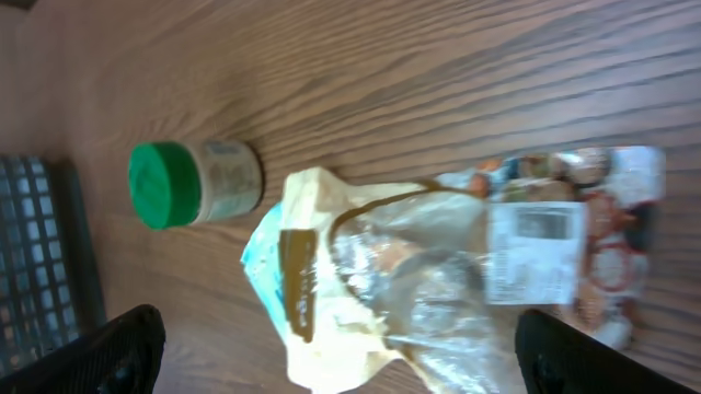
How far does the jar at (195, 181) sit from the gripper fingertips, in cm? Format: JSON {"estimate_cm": 20.0}
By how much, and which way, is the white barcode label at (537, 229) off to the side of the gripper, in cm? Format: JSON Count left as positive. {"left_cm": -9.4}
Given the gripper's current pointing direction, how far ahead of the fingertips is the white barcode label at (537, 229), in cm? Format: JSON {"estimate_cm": 8.1}
